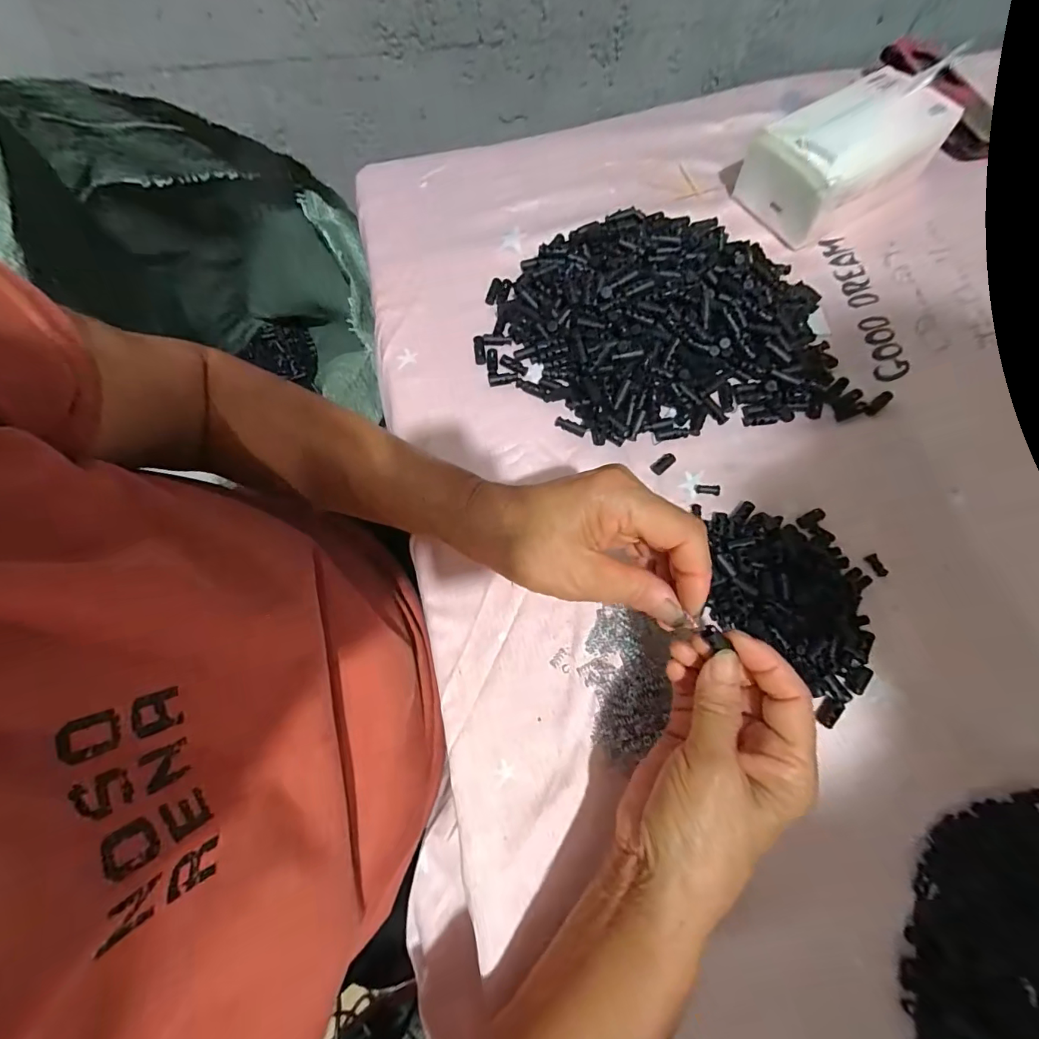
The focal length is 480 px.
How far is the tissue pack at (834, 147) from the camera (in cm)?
43.6
